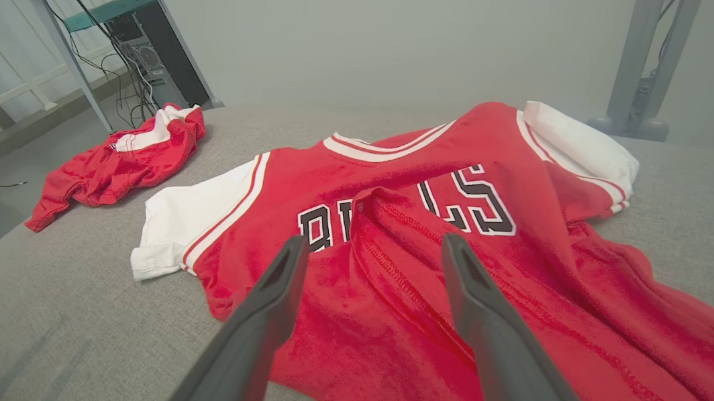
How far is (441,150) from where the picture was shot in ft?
0.873

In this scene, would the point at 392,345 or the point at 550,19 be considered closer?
the point at 392,345

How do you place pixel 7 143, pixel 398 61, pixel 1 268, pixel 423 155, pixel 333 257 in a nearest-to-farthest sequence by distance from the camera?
1. pixel 333 257
2. pixel 423 155
3. pixel 1 268
4. pixel 398 61
5. pixel 7 143

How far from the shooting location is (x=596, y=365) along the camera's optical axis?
14.4 cm

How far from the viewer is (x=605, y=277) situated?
0.544 ft

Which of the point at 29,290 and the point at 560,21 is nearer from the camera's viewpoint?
the point at 29,290

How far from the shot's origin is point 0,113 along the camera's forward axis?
1506 mm

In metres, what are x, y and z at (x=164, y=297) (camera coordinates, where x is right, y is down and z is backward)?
(-0.136, 0.068, -0.238)

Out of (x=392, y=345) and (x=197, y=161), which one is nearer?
(x=392, y=345)

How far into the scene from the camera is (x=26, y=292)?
0.945ft

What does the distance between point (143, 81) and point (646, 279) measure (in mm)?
1489

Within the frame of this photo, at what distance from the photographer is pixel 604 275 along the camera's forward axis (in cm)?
16.7

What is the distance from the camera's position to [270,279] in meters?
0.085

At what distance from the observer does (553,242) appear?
0.170 m

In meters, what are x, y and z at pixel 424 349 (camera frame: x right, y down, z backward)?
(0.031, 0.069, -0.153)

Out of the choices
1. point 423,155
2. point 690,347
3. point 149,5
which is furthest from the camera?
point 149,5

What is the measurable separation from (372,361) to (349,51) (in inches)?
22.99

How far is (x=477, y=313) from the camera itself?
0.077m

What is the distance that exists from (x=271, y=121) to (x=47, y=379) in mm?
337

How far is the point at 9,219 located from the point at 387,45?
1.443 metres

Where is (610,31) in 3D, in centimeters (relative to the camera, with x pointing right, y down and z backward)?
(33.8, -22.5, -40.6)

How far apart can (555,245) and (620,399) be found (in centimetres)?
7.1

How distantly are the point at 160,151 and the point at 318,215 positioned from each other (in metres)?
0.271
